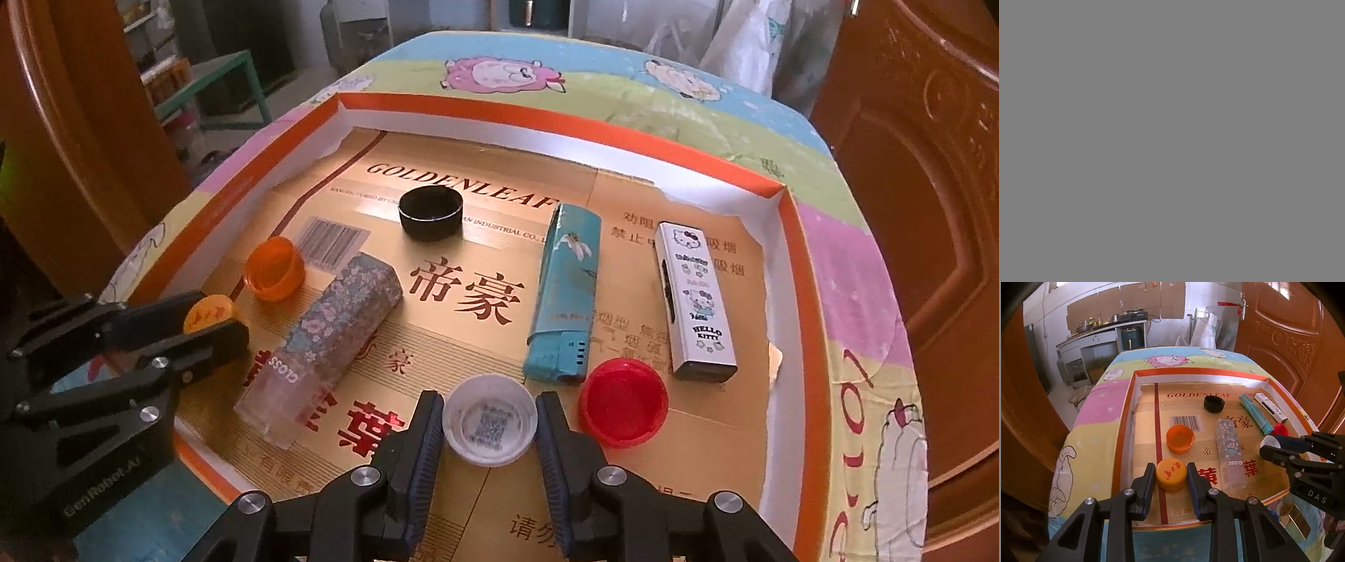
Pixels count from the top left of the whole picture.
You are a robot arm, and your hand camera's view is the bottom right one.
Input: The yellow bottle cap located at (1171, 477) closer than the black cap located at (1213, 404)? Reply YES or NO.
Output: YES
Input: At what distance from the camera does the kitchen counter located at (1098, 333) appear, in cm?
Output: 100.1 centimetres
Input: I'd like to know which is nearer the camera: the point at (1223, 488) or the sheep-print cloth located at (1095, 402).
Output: The point at (1223, 488)
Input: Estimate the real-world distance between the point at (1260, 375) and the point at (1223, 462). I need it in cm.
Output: 23.8 centimetres
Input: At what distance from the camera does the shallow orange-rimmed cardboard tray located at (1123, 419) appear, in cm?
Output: 13.9 centimetres
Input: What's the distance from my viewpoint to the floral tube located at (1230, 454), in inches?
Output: 4.7 inches
